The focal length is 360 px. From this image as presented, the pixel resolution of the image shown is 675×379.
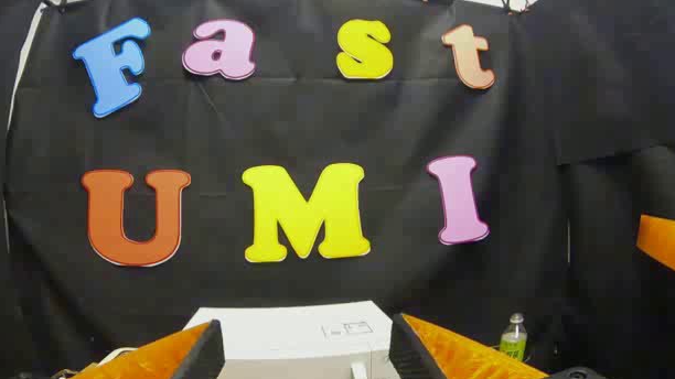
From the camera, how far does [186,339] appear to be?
129 mm

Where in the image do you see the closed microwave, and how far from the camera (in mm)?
[298, 374], 465 mm

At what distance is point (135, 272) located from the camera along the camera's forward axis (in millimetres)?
773

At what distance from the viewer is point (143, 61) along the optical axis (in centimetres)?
84.5

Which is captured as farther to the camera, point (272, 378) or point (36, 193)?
point (36, 193)

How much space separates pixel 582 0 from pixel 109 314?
1.80 m

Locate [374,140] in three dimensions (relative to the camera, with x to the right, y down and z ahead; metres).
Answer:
(0.105, -0.155, 0.975)

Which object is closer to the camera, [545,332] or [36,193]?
[36,193]

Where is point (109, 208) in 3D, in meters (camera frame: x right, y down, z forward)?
(-0.584, 0.064, 0.774)

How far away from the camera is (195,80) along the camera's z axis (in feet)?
2.90

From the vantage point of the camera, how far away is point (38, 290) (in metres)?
0.67

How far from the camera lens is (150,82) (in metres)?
0.85

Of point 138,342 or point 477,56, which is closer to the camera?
point 138,342

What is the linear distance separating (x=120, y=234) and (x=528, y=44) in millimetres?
1455

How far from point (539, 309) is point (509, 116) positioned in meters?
0.73

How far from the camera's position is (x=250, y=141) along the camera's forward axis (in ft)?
2.98

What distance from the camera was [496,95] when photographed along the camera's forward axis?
39.47 inches

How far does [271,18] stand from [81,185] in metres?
0.78
